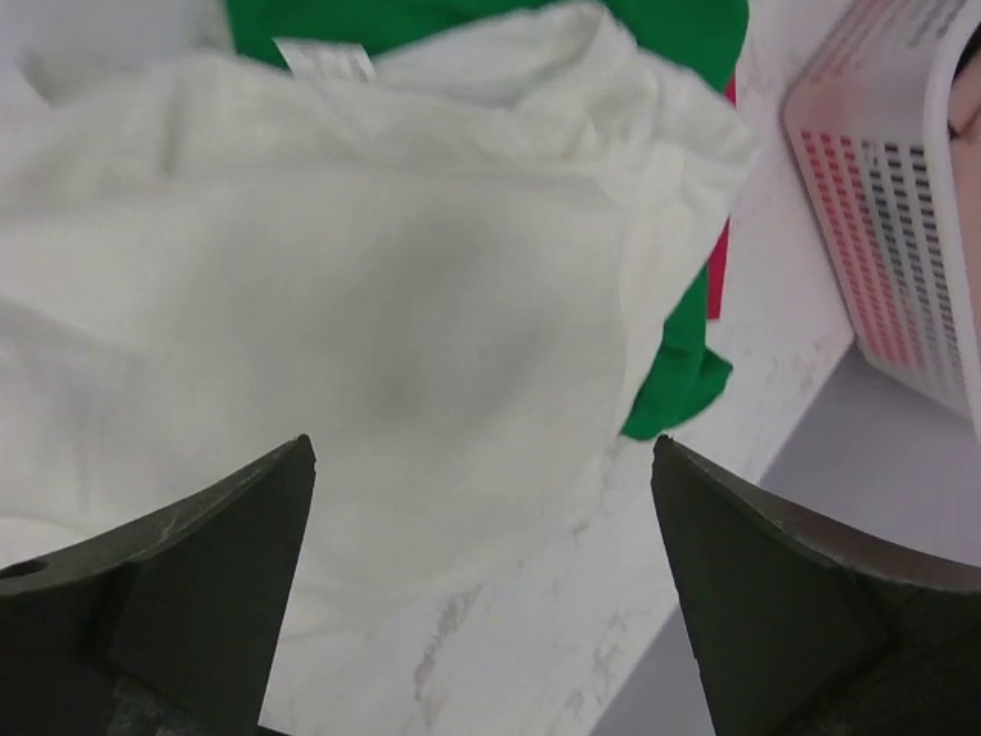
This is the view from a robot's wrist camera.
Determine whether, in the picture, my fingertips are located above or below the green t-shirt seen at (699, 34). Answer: below
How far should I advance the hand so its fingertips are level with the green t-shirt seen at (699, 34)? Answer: 177 mm
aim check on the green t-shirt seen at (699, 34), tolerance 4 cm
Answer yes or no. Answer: no
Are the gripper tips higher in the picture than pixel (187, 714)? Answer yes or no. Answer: yes
